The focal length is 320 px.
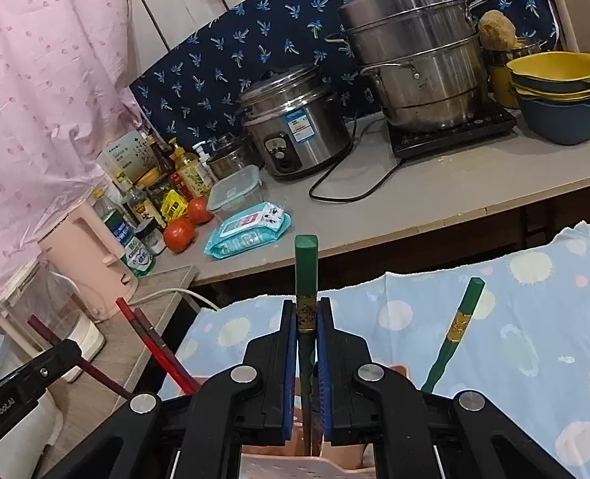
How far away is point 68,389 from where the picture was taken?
490 mm

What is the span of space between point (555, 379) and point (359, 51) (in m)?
0.657

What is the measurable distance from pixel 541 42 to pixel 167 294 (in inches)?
43.12

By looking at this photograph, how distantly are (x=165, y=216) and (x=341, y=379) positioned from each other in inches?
39.47

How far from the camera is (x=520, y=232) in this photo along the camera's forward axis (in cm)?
58.1

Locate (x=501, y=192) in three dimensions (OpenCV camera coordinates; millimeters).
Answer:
(332, -74, 446)

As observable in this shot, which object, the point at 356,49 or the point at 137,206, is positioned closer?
the point at 356,49

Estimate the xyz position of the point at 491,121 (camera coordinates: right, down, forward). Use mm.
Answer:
(401, -240, 549)

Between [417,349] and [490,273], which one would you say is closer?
[417,349]

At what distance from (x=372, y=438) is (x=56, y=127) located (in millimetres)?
1117

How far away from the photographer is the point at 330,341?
0.311 feet

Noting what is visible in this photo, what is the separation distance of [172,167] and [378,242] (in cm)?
79.8

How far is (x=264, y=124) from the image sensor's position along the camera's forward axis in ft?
2.477

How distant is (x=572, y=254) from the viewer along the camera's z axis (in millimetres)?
319

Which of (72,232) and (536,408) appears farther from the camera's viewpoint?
(72,232)

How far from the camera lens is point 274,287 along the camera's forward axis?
0.641 m

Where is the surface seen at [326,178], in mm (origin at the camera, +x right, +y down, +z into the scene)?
(75, -147, 770)

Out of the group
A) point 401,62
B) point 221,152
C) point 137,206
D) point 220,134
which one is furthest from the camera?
point 220,134

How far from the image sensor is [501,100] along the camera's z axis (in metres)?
0.643

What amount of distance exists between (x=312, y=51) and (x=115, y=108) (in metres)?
0.712

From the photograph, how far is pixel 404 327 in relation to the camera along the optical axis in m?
0.377

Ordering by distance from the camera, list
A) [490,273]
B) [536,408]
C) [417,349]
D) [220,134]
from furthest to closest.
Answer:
[220,134], [490,273], [417,349], [536,408]

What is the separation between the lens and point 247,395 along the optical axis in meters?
0.074
